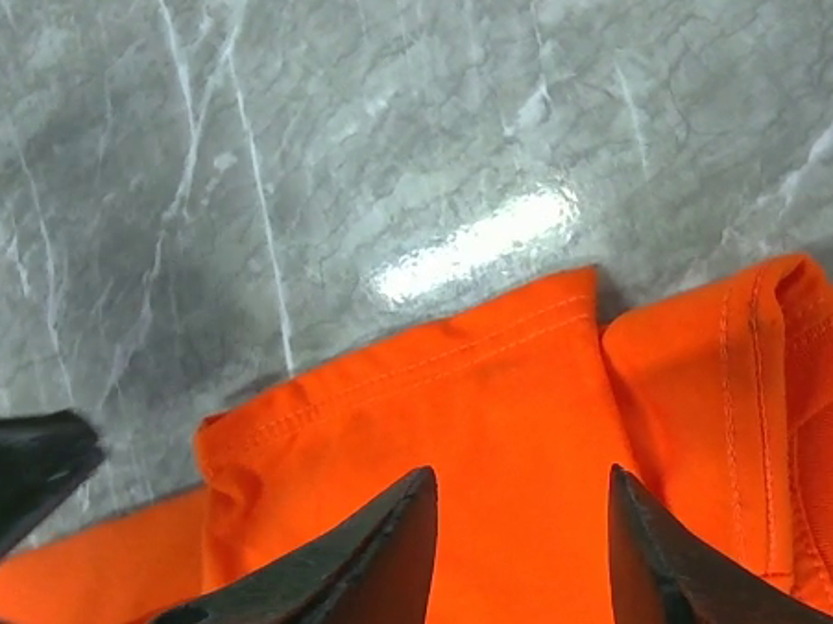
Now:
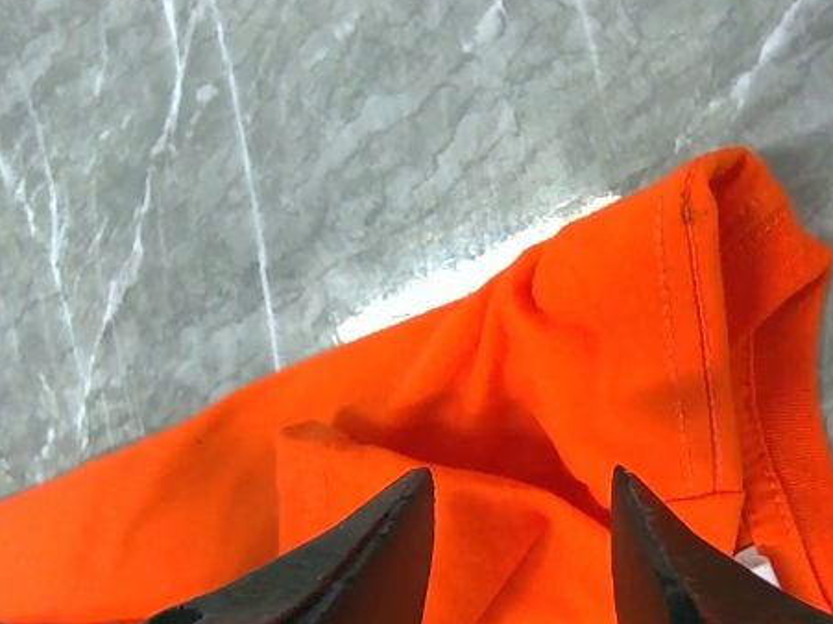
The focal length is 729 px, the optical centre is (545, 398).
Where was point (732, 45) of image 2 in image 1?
[781, 144]
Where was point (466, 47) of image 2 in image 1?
[508, 130]
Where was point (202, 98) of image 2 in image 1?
[219, 166]
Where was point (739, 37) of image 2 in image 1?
[789, 137]
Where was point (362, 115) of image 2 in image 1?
[396, 191]
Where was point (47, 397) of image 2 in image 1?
hidden
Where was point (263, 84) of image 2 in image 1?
[287, 154]
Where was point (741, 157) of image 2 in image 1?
[801, 264]
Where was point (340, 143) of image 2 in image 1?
[371, 217]
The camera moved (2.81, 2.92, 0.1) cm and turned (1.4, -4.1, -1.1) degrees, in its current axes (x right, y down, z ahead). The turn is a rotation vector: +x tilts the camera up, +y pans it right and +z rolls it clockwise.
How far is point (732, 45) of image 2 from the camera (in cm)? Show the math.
Match in image 1: (781, 144)
Lens distortion: small
Without the rotation = (781, 144) rotated by (-1.4, 4.1, 1.1) degrees = (843, 163)
Parallax in y = 163 - 45 = 118 px
Pixels from centre = 163 - 398 = -235 px
Depth = (focal length * move down - pixels from centre * move ahead) / parallax = (729 * 2.92 - (-235) * 0.1) / 118 = (2128.68 - (-23.5)) / 118 = 2152.18 / 118 = 18.2 cm
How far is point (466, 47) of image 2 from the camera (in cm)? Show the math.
Match in image 1: (508, 130)
Lens distortion: small
Without the rotation = (508, 130) rotated by (-1.4, 4.1, 1.1) degrees = (565, 150)
Parallax in y = 150 - 47 = 103 px
Pixels from centre = 150 - 398 = -248 px
Depth = (focal length * move down - pixels from centre * move ahead) / parallax = (729 * 2.92 - (-248) * 0.1) / 103 = (2128.68 - (-24.8)) / 103 = 2153.48 / 103 = 20.9 cm
